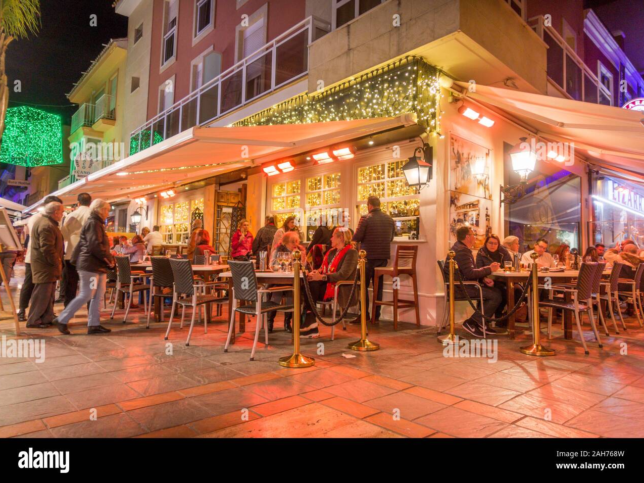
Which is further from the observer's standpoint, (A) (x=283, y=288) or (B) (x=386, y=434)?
(A) (x=283, y=288)

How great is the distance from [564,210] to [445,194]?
21.5ft

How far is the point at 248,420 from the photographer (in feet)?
8.92

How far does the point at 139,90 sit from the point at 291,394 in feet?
58.4

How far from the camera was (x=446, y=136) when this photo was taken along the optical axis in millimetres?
7145

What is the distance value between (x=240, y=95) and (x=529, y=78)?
7.01 metres

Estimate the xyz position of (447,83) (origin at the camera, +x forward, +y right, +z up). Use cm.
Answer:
(709, 217, 274)

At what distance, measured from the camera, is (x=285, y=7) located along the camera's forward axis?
10.2 meters

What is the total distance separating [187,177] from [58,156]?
41.9ft

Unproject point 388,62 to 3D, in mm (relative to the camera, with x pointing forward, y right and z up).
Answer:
(6874, 1112, 3000)

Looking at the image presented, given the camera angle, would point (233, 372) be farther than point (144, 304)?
No

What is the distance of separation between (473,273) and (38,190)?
125 feet

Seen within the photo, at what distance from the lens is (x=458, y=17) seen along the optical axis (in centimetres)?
577

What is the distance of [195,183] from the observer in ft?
42.4

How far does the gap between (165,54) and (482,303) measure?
15716 mm

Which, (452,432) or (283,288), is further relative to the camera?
(283,288)

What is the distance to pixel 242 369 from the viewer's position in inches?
158

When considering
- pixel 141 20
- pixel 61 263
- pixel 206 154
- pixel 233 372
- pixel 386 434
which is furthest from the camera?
pixel 141 20

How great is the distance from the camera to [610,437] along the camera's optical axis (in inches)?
101

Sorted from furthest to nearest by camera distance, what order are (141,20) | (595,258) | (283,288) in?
1. (141,20)
2. (595,258)
3. (283,288)

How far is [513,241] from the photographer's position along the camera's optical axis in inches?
282

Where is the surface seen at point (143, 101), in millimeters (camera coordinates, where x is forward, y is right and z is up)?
(17018, -7428, 5837)

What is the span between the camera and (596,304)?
8377mm
